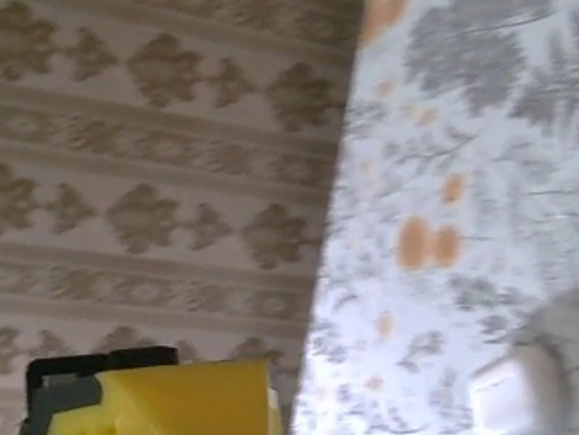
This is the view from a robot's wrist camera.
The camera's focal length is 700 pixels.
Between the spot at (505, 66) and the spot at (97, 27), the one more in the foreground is the spot at (505, 66).
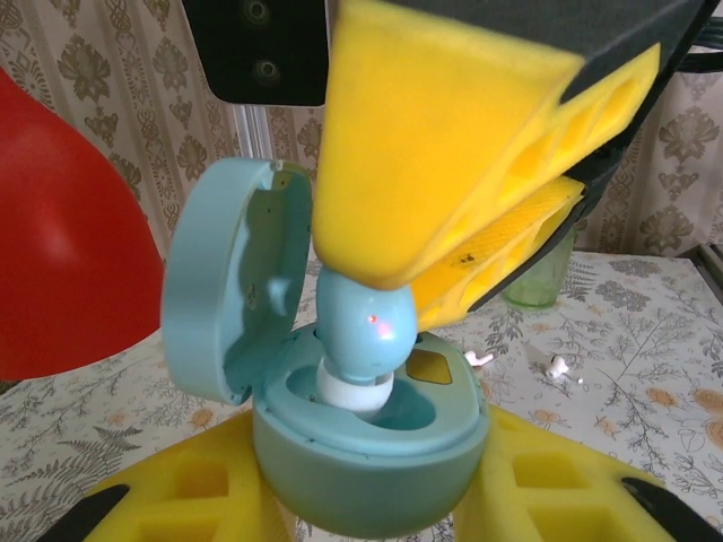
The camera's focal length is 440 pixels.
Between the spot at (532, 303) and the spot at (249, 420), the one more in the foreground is the spot at (249, 420).
